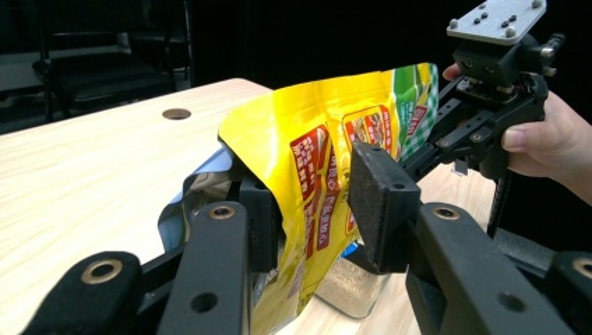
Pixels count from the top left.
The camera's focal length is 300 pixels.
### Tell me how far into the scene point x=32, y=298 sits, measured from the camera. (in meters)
0.246

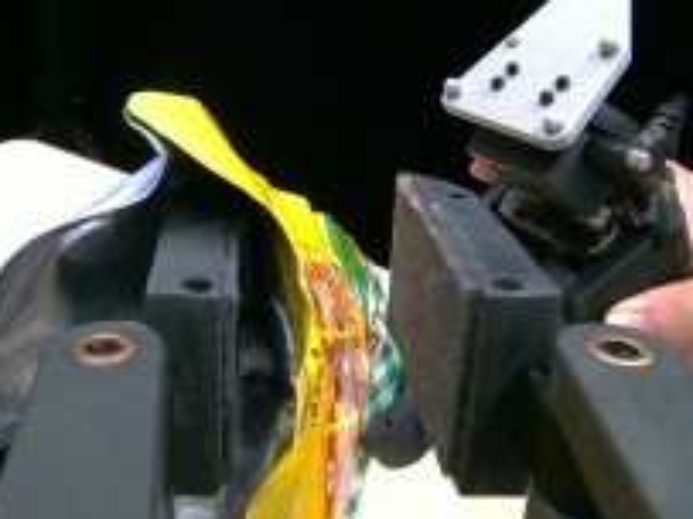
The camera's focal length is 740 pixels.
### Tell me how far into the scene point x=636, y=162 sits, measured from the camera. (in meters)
0.246

